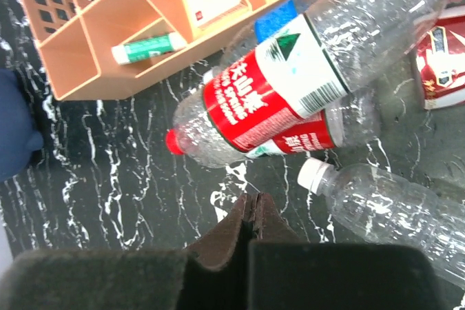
> Of the two upright gridlines in a rule-of-thirds overlay, which one, right or left, is more distant from the bottle seen at <335, 47>?
left
> From the wrist camera's view, which side of the bottle seen at <335, 47> faces toward the gripper: right or left?
left
